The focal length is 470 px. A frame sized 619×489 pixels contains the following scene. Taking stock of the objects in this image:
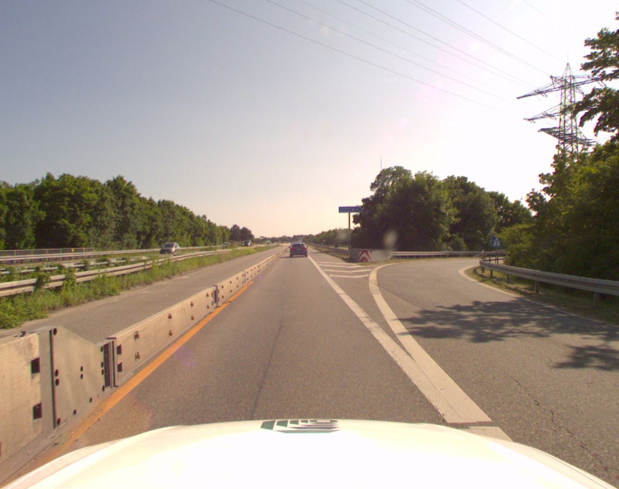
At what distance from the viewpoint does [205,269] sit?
29.4 m

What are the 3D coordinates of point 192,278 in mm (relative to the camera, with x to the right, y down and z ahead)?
(-5622, 1605, 22230)

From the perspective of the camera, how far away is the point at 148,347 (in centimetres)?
616

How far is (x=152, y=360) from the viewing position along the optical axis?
6.16 meters

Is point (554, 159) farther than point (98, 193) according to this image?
No

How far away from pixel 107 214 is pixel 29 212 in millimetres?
15538

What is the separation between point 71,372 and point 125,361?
4.20 ft

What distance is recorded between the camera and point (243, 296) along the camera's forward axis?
45.3 feet

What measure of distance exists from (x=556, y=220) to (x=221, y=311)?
20.9 m

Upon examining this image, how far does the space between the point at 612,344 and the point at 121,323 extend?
337 inches

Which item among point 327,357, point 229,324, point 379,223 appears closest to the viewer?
point 327,357

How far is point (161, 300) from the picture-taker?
13524 millimetres

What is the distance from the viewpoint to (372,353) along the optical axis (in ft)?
21.5

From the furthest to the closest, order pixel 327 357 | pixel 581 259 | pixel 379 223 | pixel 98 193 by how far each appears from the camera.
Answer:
pixel 379 223 → pixel 98 193 → pixel 581 259 → pixel 327 357

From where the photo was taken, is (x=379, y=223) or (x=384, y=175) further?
(x=384, y=175)

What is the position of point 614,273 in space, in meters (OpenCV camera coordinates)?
(9.74, 0.92, 15.42)

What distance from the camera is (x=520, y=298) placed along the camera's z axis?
43.9 feet

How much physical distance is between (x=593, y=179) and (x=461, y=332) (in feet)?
37.4

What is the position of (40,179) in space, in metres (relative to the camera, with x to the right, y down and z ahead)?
(-31.41, -7.41, 53.46)

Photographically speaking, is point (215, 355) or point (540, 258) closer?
point (215, 355)

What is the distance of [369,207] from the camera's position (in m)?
66.9

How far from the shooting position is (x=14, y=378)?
129 inches

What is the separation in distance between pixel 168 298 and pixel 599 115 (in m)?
15.3
